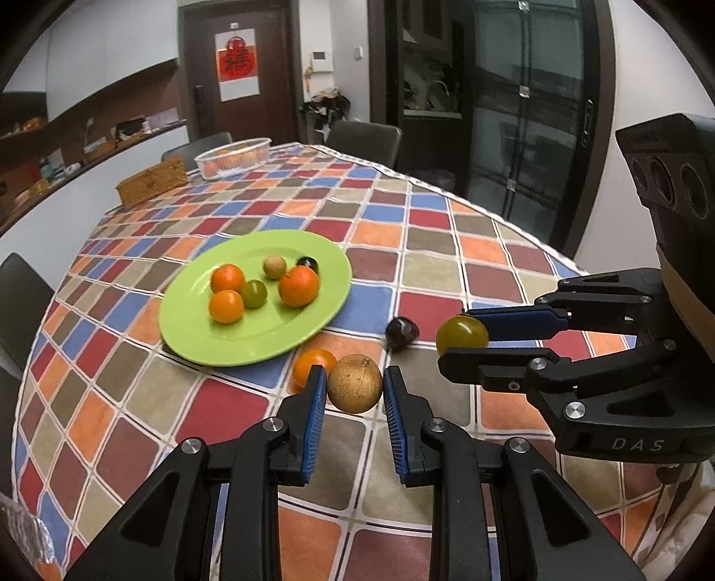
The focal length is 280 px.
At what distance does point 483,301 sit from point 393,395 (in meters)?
0.217

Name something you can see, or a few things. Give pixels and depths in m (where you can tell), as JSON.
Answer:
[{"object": "red poster", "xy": [237, 65]}, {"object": "brown fruit", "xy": [355, 383], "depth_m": 0.112}, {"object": "plate", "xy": [197, 340], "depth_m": 0.227}]

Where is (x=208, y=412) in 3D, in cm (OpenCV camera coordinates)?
(-11.9, 8.8, 18.9)

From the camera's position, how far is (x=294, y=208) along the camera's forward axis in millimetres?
469

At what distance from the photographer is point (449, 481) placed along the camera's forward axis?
56mm

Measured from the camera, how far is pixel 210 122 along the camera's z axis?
166.1 centimetres

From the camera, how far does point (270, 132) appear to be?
2.004 meters

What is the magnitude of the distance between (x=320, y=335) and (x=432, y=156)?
2.397 metres

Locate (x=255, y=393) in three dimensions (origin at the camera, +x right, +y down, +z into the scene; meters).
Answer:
(-0.080, 0.072, 0.204)

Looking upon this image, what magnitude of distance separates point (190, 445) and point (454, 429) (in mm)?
81

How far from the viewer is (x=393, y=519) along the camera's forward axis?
13.2cm

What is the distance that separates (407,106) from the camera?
2.024m

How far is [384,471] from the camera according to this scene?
0.518 feet

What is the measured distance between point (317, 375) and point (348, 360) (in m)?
0.017

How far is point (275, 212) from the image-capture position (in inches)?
18.00

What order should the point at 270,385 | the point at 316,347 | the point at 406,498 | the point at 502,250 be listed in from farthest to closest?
the point at 502,250 > the point at 316,347 > the point at 270,385 > the point at 406,498

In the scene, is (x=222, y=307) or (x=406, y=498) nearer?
(x=406, y=498)

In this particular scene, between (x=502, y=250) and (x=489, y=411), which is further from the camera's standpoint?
(x=502, y=250)
